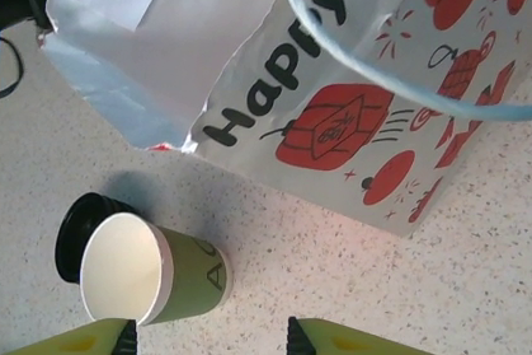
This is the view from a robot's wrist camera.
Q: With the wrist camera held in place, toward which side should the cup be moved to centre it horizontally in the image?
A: right
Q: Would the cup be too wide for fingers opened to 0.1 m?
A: No.
